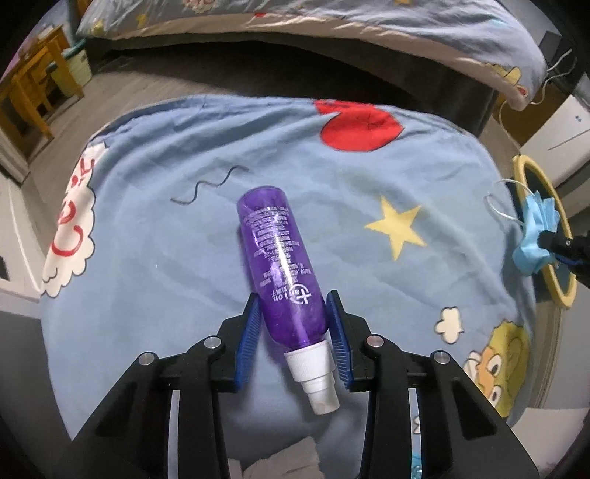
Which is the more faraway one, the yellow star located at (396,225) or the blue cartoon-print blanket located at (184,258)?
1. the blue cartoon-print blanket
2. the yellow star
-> 2
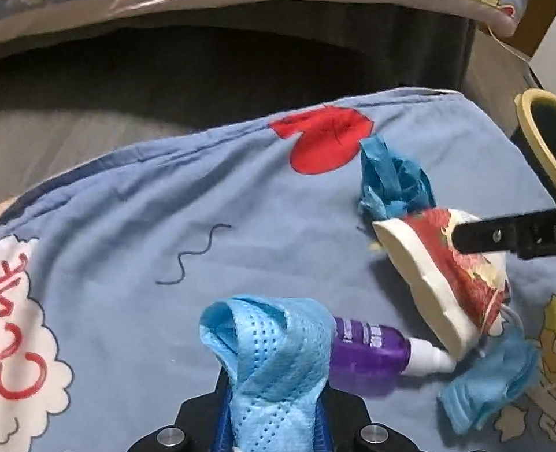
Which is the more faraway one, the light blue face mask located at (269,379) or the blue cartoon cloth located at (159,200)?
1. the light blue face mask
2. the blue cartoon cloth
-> 2
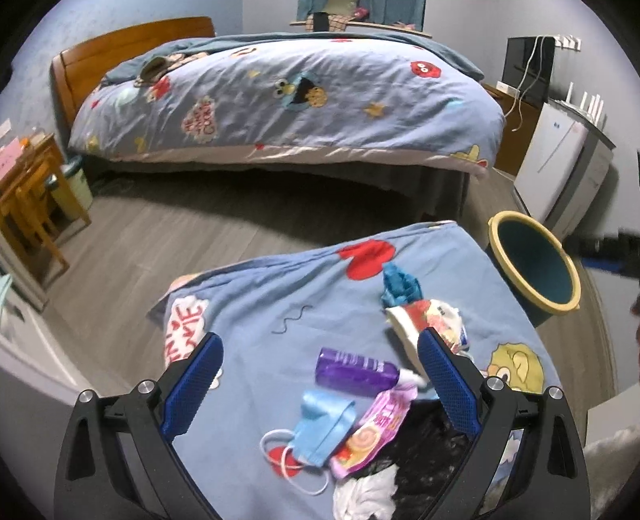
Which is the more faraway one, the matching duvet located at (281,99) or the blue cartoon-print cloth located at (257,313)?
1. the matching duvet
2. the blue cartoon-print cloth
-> 1
